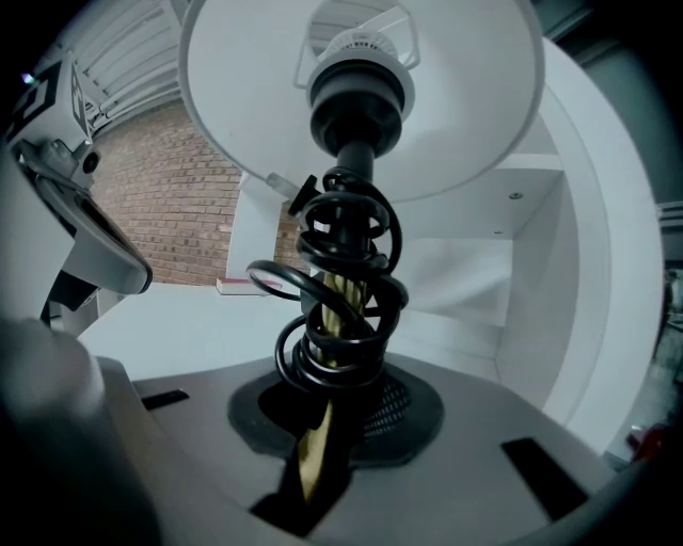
Relative to the camera, point (215, 229) sits at a depth of 34.6in.
The distance from the camera to point (231, 356) is 7.7in.
In this image, the depth of point (419, 304) is roughly 19.1in.
Between point (202, 359) and point (224, 201), the greater distance from the camera belongs to point (224, 201).
